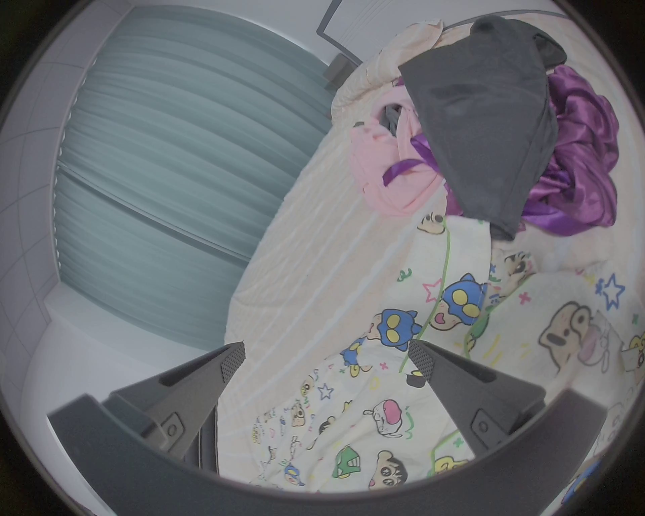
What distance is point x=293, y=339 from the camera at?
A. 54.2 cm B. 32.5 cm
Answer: B. 32.5 cm
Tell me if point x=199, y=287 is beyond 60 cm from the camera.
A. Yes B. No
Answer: A. Yes
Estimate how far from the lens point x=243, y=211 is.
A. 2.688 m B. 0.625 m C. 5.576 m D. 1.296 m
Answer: D. 1.296 m
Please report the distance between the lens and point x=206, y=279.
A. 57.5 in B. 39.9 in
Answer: A. 57.5 in
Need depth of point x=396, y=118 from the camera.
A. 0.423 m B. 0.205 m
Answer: B. 0.205 m
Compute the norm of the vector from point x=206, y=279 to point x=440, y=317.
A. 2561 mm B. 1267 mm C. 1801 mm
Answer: C. 1801 mm
